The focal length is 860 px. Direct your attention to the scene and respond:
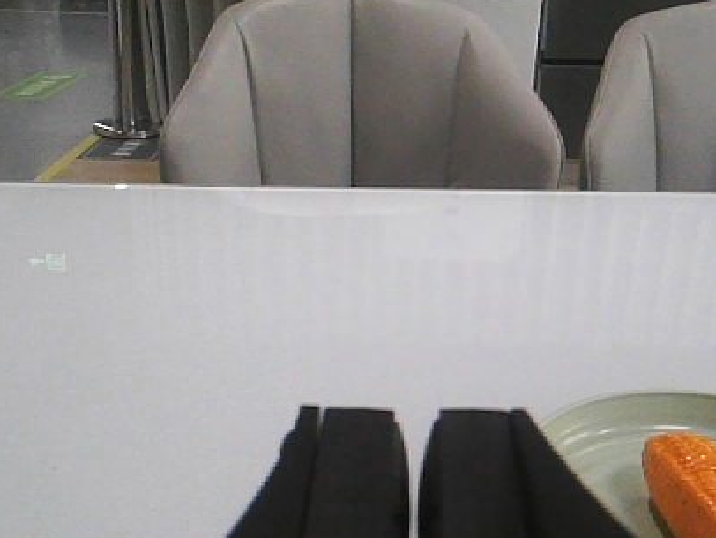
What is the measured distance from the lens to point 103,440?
18.38 inches

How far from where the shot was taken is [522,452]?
9.9 centimetres

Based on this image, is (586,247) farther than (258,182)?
No

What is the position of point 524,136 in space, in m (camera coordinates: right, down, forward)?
(0.207, -0.164, 1.061)

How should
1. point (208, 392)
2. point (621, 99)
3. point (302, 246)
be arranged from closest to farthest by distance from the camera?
point (208, 392)
point (302, 246)
point (621, 99)

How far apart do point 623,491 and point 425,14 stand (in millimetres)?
845

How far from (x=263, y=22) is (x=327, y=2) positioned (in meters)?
0.09

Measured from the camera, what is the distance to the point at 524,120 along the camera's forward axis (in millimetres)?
1062

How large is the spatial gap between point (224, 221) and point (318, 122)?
0.38m

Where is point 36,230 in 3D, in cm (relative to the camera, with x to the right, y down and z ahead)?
(-27.1, -3.3, 75.4)

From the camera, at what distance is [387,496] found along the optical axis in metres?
0.09

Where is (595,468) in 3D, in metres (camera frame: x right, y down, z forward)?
(0.117, 0.098, 0.420)

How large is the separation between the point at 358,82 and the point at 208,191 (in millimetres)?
361

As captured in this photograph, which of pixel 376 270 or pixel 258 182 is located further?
pixel 258 182

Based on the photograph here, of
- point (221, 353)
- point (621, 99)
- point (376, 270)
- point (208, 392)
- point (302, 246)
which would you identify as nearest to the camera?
point (208, 392)

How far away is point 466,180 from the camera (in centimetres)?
110.9

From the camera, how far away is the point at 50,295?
63.6 centimetres

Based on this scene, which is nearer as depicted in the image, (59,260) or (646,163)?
(59,260)

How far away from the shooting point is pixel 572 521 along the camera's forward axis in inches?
3.28

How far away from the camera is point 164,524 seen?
0.40 metres

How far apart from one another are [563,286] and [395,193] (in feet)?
0.85

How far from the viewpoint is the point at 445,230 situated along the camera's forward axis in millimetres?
768

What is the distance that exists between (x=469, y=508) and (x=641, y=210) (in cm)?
78.5
